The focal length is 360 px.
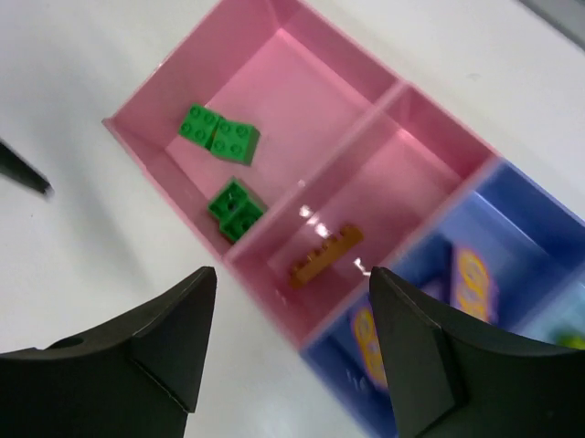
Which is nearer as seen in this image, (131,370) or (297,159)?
(131,370)

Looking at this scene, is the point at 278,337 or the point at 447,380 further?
the point at 278,337

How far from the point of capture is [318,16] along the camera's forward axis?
24.7 cm

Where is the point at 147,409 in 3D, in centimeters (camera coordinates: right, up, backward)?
(-3.4, -4.2, -8.1)

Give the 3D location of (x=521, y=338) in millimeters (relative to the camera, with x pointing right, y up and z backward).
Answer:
(48, -25, -77)

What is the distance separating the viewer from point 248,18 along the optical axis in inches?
11.56

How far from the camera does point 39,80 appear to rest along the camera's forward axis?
0.39 m

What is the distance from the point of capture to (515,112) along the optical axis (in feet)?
0.90

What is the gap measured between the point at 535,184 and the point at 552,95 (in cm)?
12.2

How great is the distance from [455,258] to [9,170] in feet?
0.74

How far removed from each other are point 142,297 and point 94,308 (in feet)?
0.17

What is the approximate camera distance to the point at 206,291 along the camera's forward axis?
5.24 inches

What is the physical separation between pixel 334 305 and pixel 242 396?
0.11m

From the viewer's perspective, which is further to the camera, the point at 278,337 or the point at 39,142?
the point at 39,142

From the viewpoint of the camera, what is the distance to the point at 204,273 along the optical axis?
0.443ft

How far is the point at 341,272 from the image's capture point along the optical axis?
0.932ft

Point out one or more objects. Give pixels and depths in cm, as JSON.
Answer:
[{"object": "salmon-brown brick", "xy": [324, 254], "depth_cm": 25.5}]

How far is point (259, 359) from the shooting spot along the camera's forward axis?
292mm
